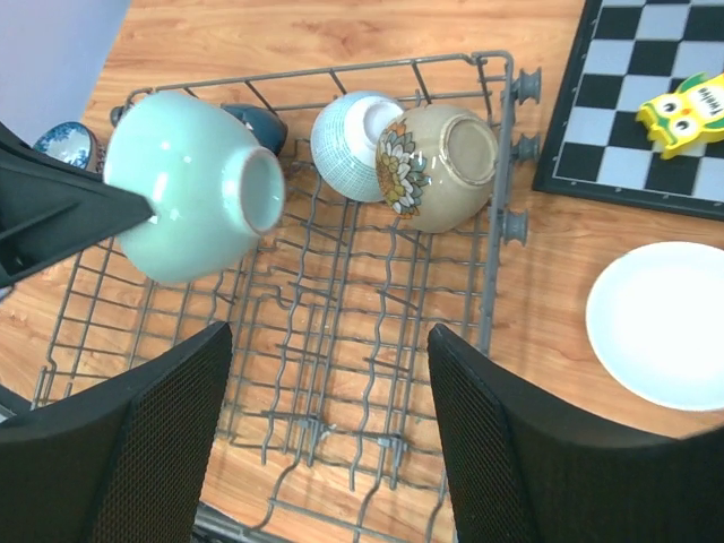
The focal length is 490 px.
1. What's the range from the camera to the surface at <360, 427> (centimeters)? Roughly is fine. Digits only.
46
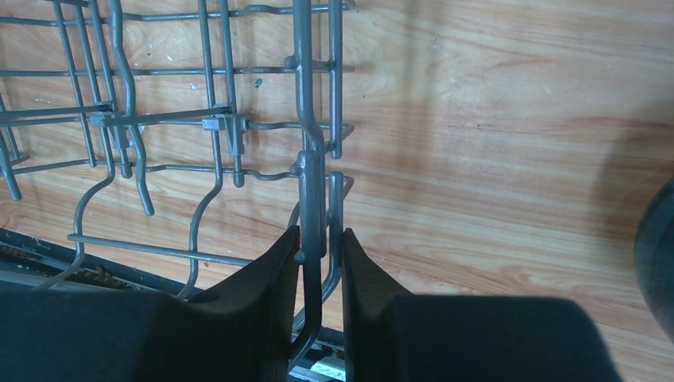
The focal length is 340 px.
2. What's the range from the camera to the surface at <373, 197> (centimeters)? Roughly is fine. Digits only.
20
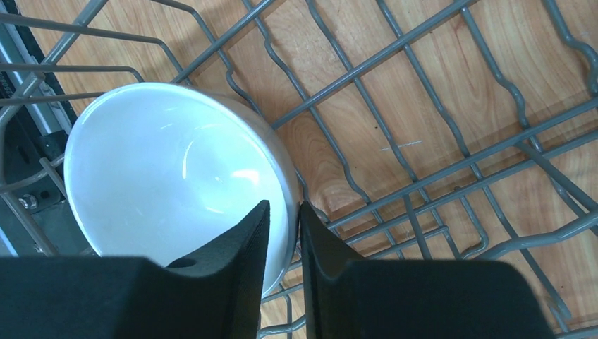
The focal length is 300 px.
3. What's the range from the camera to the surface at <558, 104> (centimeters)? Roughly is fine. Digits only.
14
